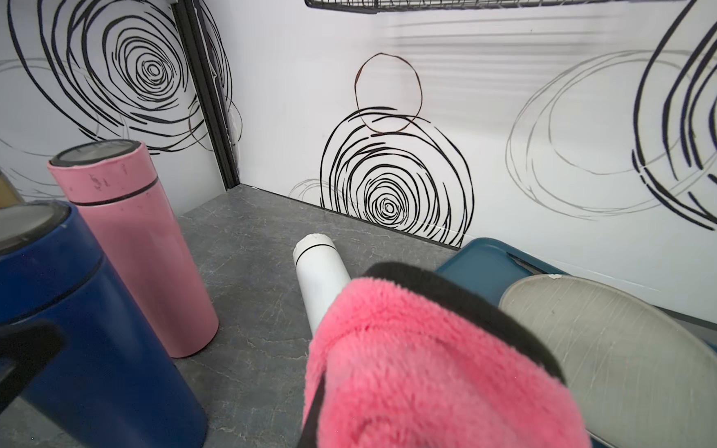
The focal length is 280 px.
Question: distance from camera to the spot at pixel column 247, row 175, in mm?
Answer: It's about 710 mm away.

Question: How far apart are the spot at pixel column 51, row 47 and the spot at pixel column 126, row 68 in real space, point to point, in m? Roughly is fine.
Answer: Approximately 0.09 m.

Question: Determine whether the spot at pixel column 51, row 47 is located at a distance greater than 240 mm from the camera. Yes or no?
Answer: yes

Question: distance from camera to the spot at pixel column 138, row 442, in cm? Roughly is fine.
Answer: Roughly 19 cm.

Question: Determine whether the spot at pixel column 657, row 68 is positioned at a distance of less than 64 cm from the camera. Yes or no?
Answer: yes

